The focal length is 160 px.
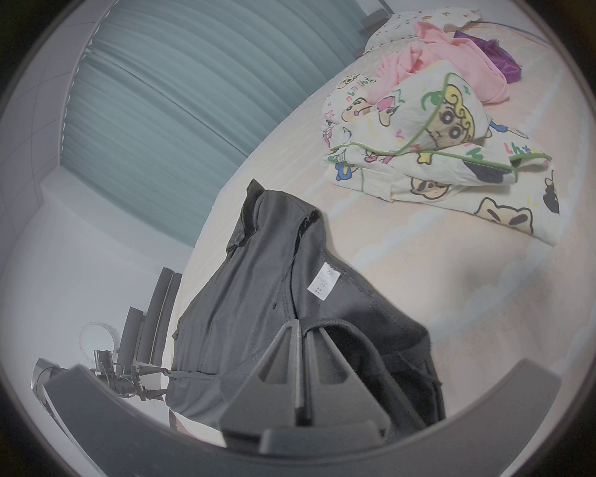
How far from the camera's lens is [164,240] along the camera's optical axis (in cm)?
193.0

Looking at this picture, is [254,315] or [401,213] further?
[254,315]

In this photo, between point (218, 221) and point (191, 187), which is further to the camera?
point (191, 187)

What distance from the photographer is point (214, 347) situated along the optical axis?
219 mm

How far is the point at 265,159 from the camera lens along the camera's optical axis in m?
0.61

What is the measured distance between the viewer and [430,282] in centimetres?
9.0

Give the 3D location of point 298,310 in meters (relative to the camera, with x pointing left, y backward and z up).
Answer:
(-0.001, -0.153, -0.071)

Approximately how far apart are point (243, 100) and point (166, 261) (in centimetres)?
215.6

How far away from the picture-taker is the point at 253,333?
178 millimetres

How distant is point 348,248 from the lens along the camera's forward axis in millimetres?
154

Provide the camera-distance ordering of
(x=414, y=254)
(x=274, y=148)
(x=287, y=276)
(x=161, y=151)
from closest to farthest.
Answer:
(x=414, y=254) < (x=287, y=276) < (x=274, y=148) < (x=161, y=151)

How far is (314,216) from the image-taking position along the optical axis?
0.20 metres

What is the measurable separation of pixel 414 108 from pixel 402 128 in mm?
22

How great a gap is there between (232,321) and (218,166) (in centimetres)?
167.5

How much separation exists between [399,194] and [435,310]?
3.94 inches

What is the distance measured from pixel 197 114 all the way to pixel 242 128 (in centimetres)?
44.5

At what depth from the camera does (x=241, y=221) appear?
0.29m

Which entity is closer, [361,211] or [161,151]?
[361,211]

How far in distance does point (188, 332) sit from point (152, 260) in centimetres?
213.1

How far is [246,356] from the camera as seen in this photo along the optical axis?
0.544 ft

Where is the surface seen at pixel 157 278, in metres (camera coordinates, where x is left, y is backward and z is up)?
(1.829, -1.644, -0.512)

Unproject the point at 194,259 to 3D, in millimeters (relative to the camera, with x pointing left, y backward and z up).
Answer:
(515, -712, -103)

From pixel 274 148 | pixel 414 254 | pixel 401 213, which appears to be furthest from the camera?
pixel 274 148
